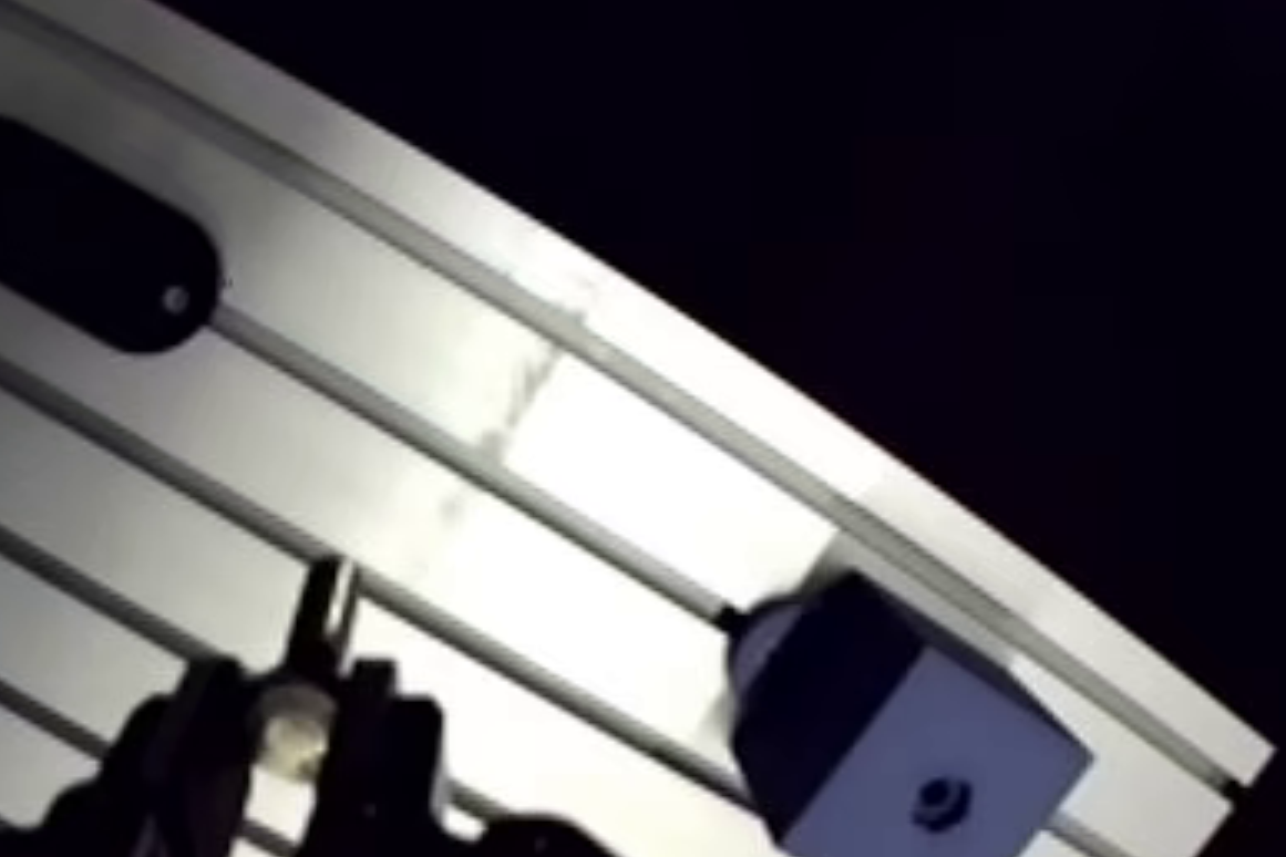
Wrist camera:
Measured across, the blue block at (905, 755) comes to 78 millimeters.
